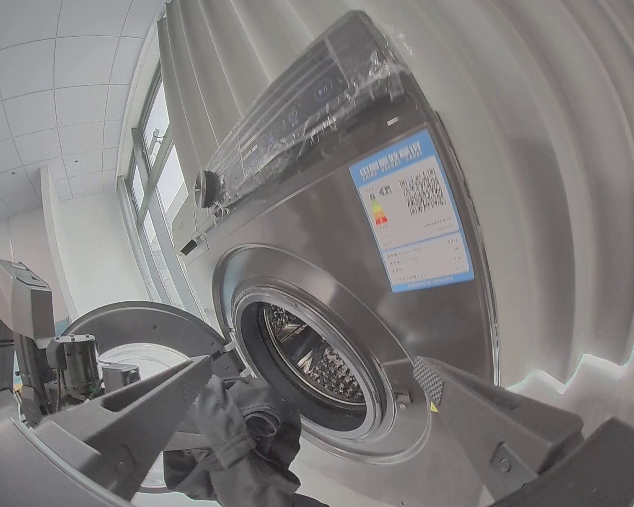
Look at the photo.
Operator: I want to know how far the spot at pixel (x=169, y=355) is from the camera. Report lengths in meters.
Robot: approximately 0.361m
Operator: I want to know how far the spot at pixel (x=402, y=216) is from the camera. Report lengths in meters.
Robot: approximately 0.154m
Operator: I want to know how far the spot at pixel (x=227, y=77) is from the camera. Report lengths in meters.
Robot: approximately 0.746m
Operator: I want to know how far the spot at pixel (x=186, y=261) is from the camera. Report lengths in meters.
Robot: approximately 0.480m
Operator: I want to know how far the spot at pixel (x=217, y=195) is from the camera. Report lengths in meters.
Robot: approximately 0.287m
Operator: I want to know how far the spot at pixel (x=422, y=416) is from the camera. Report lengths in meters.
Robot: approximately 0.201m
